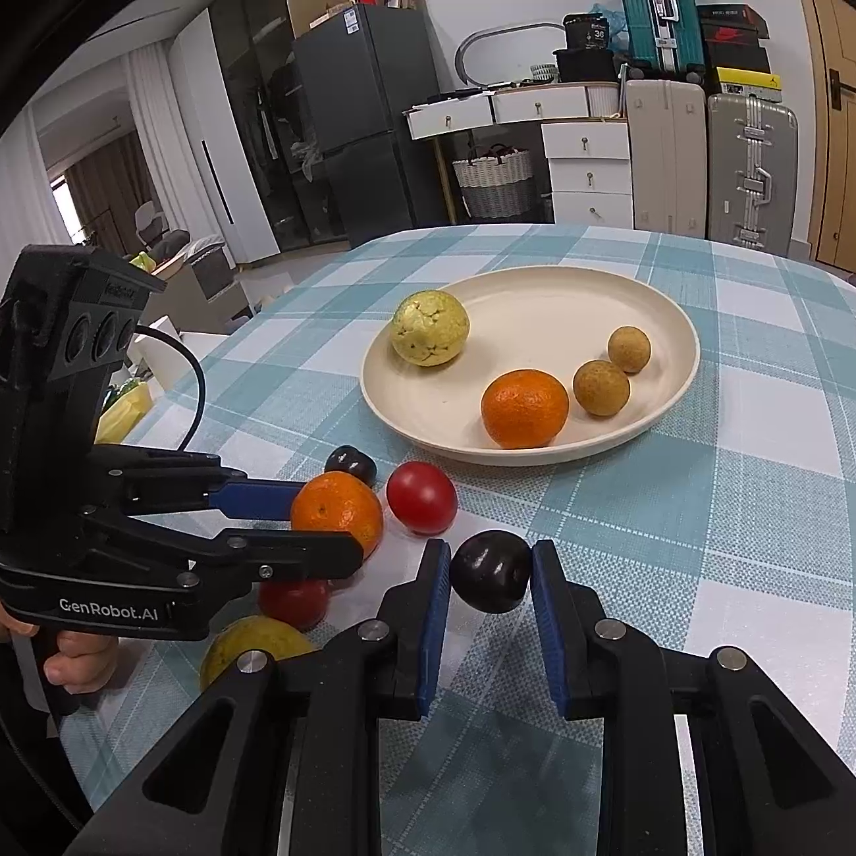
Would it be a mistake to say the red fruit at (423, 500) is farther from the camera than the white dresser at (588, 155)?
Yes.
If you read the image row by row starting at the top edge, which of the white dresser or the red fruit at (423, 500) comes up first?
The white dresser.
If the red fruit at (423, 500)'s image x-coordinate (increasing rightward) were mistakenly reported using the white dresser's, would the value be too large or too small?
Too large.
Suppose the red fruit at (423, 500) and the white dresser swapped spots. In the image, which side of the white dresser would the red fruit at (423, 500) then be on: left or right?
Right.
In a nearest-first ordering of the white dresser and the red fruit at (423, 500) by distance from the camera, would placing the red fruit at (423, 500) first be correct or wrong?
Correct.
